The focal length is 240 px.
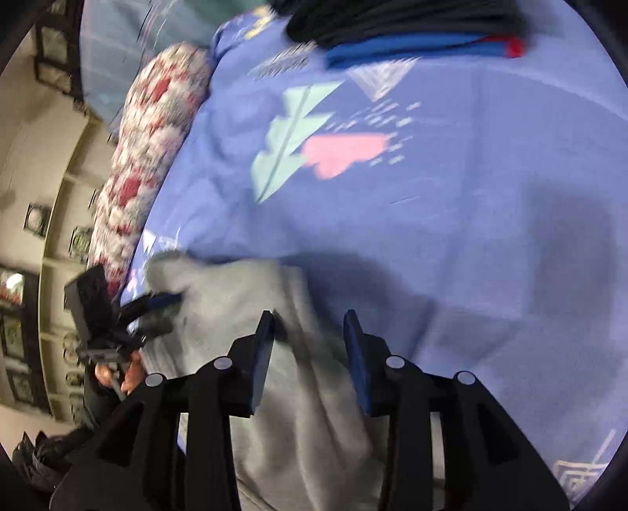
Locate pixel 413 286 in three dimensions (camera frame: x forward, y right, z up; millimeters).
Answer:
(137, 62, -18)

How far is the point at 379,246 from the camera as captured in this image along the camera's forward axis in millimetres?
157

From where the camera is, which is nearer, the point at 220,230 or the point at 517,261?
the point at 517,261

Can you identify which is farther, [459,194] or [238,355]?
[459,194]

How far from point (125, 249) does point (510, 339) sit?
69.5cm

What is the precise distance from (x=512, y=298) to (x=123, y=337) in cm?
34.2

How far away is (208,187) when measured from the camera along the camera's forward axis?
0.33 meters

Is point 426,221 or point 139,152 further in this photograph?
point 139,152

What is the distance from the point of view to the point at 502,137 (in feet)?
0.36

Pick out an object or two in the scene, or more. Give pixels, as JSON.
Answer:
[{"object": "pants", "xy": [220, 298]}]

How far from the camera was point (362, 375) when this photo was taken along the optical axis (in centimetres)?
7.6

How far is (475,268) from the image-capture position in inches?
4.56

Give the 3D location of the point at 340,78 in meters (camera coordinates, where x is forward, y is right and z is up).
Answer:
(0.211, 0.032, 0.196)

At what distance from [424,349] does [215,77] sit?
65.4 cm

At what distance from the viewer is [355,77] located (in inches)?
7.84

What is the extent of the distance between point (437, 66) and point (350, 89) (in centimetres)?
9.4

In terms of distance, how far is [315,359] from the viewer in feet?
0.43

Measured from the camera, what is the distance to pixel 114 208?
454mm
